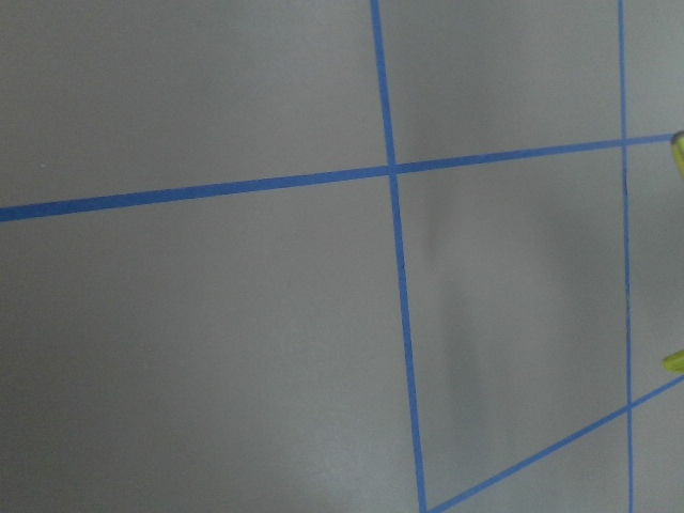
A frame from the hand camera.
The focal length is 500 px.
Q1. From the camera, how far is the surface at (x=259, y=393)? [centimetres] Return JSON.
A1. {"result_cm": 46.1}

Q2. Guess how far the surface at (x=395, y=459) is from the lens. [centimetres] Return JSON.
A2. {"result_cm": 54.2}

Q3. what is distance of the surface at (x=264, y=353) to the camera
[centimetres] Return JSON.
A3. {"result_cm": 46.0}

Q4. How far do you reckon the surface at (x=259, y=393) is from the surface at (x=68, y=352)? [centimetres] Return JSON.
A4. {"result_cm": 16.4}

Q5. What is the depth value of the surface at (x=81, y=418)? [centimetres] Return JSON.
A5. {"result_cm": 39.1}

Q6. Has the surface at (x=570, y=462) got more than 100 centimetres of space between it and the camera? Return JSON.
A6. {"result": false}

